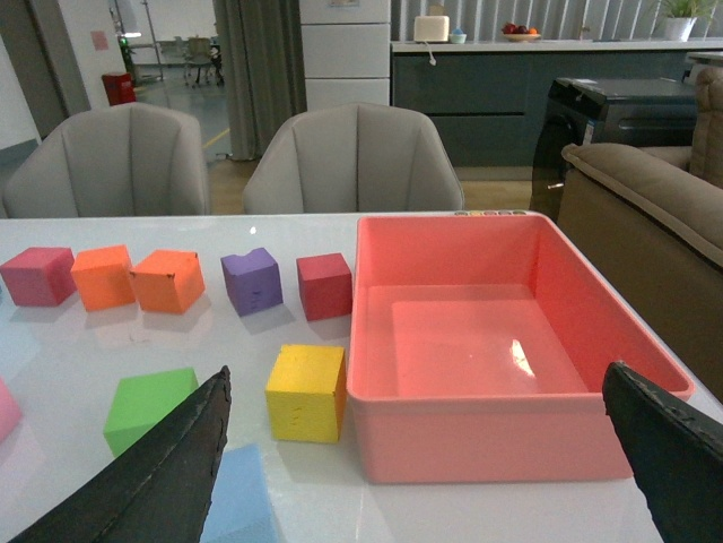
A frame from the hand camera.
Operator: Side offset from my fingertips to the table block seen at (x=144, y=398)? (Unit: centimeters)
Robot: left: 19
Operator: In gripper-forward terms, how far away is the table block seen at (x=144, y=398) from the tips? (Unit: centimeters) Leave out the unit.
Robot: 19
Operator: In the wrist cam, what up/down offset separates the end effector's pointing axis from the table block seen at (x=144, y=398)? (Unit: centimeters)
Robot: down: 20
